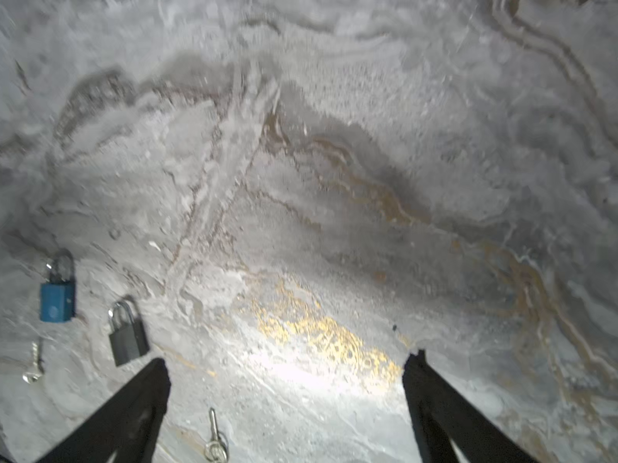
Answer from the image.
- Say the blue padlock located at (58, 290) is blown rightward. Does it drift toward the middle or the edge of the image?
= the middle
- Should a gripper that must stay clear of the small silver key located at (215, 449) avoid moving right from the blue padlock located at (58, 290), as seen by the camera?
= yes
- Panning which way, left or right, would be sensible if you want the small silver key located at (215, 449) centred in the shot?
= left
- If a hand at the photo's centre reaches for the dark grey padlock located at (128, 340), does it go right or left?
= left
